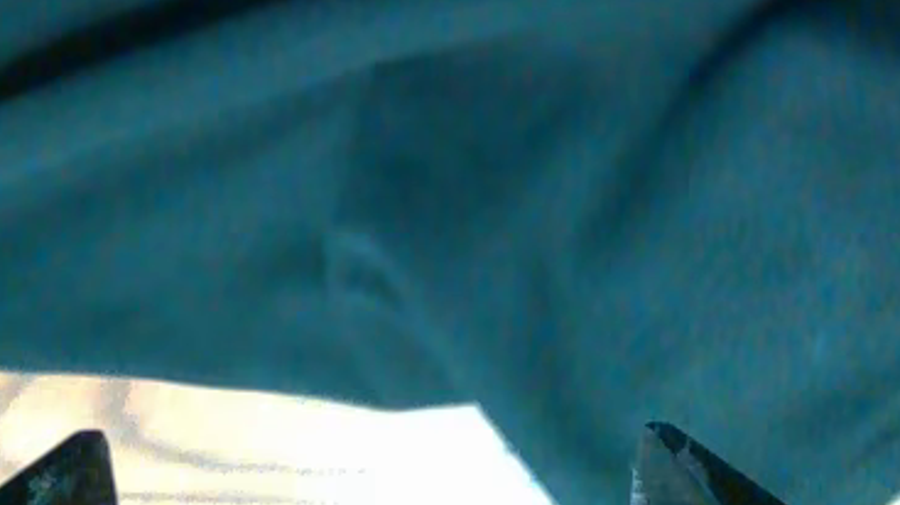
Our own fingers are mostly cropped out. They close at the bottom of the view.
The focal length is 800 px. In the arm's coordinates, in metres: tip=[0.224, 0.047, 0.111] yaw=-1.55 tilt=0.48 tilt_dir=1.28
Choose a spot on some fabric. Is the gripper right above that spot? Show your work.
Fabric: at (567, 94)
Spot straight below the gripper: (589, 211)
Error right in the image ≈ -0.007 m
Error up in the image ≈ 0.030 m
Image right, in the arm's axes = (cos(yaw), sin(yaw)) = (cos(-1.55), sin(-1.55)) = (0.021, -1.000)
Image up, in the arm's axes = (-sin(yaw), cos(yaw)) = (1.000, 0.021)
Move = error right · image right + error up · image up = -0.007 · (0.021, -1.000) + 0.030 · (1.000, 0.021) = (0.030, 0.008) m
New position = tip + move = (0.224, 0.047) + (0.030, 0.008) = (0.254, 0.055) m
Length of the move = √(0.030² + 0.008²) = 0.031 m
Lined up (within 0.02 m)? 0.031 ≥ 0.02, so no
